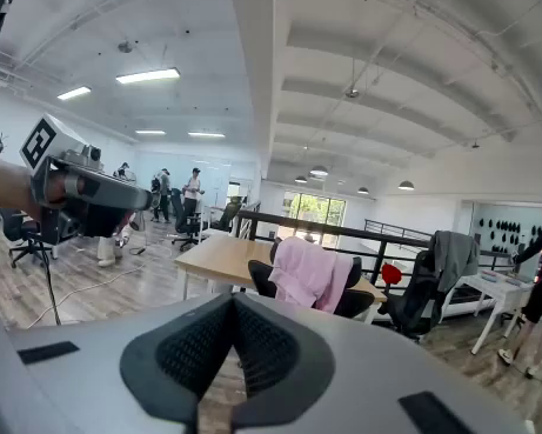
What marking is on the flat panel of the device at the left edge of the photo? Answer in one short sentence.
It has a black-and-white square marker that looks like a fiducial tag.
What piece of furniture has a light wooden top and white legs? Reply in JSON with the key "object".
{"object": "table"}
Which is farther away in this picture, the pink garment near x=314, y=273 or the spot at x=313, y=148?
The spot at x=313, y=148
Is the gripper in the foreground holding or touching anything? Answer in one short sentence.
No, the gripper isn't holding or touching anything.
